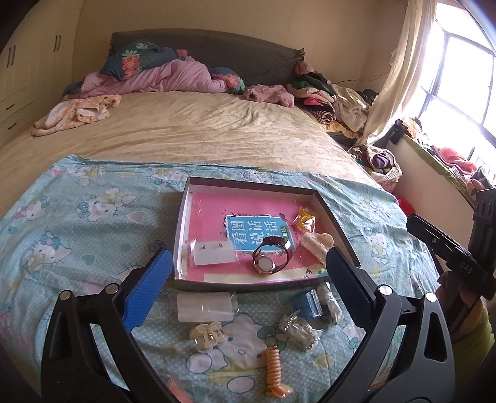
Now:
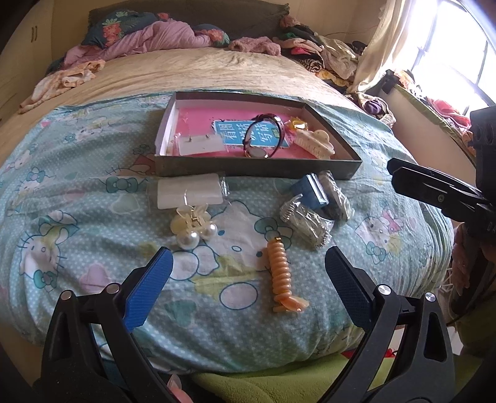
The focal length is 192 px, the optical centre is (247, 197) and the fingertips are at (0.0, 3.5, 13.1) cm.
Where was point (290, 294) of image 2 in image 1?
[279, 385]
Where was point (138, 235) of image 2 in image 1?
[162, 337]
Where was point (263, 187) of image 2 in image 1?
[268, 301]
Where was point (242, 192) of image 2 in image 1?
[249, 306]
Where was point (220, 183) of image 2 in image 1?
[231, 304]
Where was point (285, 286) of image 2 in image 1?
[276, 380]
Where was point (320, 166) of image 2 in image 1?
[319, 281]
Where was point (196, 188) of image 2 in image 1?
[210, 305]
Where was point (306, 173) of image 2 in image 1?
[306, 287]
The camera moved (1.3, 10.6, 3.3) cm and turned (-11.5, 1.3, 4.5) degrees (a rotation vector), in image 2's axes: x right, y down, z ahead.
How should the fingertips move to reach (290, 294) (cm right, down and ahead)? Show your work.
Match in image 1: (279, 385)
Lens distortion: too large to triangulate
Estimated depth: about 15.8 cm
Right of the camera: about 3.9 cm
Down from the camera: about 8.9 cm
From the fingertips = (right, down, depth) - fingertips = (3.9, 8.9, 15.8) - (0.0, 3.5, 13.1) = (3.9, 5.4, 2.7) cm
Between the fingers? no
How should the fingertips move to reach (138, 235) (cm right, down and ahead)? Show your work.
Match in image 1: (162, 337)
Lens distortion: too large to triangulate
Estimated depth: about 16.7 cm
Right of the camera: about -10.9 cm
Down from the camera: about 3.8 cm
From the fingertips = (right, down, depth) - fingertips = (-10.9, 3.8, 16.7) - (0.0, 3.5, 13.1) = (-10.9, 0.3, 3.6) cm
Between the fingers? no
